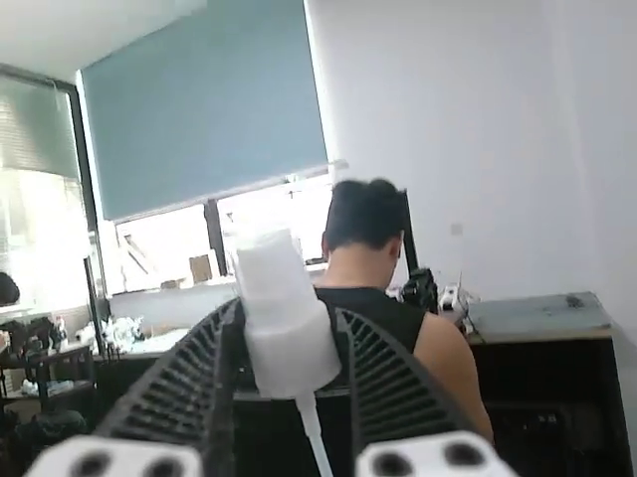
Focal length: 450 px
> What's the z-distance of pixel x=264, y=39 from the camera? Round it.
The range from the camera to pixel x=264, y=39 is 210 cm.
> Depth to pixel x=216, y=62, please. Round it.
Pixel x=216, y=62 is at a depth of 226 cm.
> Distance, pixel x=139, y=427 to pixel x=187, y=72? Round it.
The real-world distance between pixel x=139, y=427 and pixel x=187, y=72 is approximately 255 cm.
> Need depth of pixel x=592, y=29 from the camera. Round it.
The range from the camera to pixel x=592, y=29 is 143 cm.
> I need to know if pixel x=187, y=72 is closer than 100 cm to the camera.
no
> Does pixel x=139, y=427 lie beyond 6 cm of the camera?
yes
